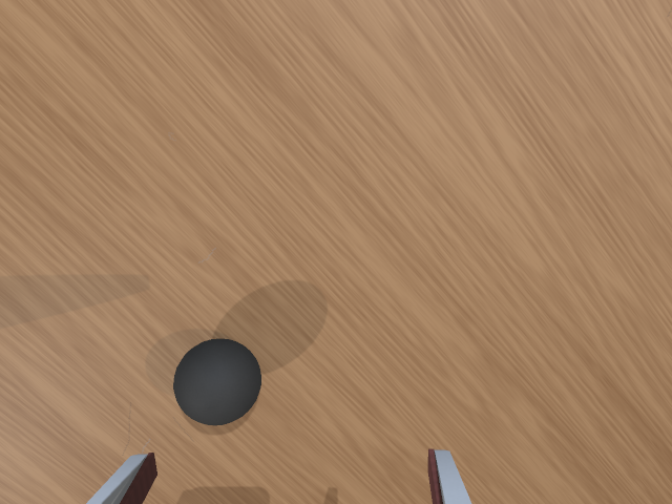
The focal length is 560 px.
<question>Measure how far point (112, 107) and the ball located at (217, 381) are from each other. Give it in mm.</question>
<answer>Estimated: 137 mm.</answer>
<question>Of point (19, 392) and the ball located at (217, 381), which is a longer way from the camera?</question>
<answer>I'd go with point (19, 392).</answer>
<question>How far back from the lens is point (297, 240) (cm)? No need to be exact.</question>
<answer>28 cm, roughly.</answer>
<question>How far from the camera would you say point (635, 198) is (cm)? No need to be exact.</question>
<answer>It's 27 cm away.</answer>
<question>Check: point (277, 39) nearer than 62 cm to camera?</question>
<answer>Yes</answer>
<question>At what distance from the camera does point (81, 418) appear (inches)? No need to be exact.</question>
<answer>About 13 in from the camera.</answer>
